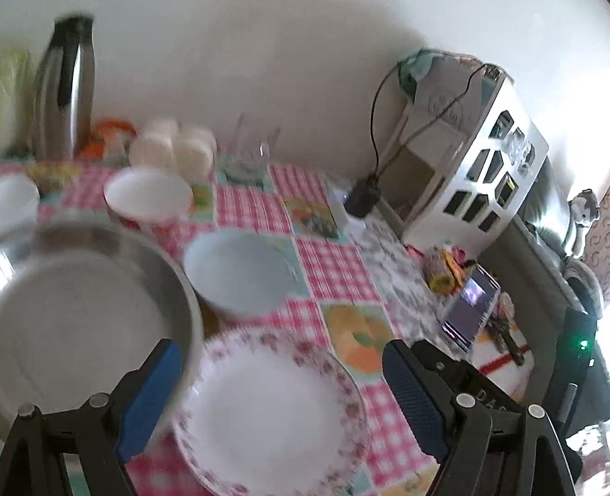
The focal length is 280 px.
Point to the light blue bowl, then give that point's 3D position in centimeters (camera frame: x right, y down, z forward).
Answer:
[239,272], at (-7.3, 2.7, 30.9)

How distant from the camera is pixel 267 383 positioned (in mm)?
248

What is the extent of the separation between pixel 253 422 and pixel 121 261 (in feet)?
0.65

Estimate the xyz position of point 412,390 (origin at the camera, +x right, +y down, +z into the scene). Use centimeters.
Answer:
(3.7, 4.6, 8.1)

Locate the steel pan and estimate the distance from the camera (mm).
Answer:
[74,322], 178 mm

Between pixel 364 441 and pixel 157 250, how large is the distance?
0.27 meters

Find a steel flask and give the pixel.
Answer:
(65,88)

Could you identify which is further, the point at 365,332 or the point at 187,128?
the point at 187,128

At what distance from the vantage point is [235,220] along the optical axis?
42.1 cm

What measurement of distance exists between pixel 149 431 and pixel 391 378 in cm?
9.0

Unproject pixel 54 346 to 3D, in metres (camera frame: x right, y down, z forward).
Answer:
(-0.206, 0.079, 0.153)

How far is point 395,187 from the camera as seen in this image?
2.775 feet

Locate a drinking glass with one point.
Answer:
[251, 152]

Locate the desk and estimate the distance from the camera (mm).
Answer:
(340, 262), 455 mm

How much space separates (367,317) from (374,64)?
2.018ft

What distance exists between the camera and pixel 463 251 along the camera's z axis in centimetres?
71.7

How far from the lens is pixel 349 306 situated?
38.9cm

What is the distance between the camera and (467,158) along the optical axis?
1.635 feet

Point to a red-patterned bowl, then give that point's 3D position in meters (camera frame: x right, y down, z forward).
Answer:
[147,198], at (-0.205, -0.068, 0.326)

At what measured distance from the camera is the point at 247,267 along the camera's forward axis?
12.42 inches

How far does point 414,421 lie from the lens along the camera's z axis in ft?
0.25

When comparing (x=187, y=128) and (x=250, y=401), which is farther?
(x=187, y=128)

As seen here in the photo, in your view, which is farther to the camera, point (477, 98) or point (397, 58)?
point (397, 58)
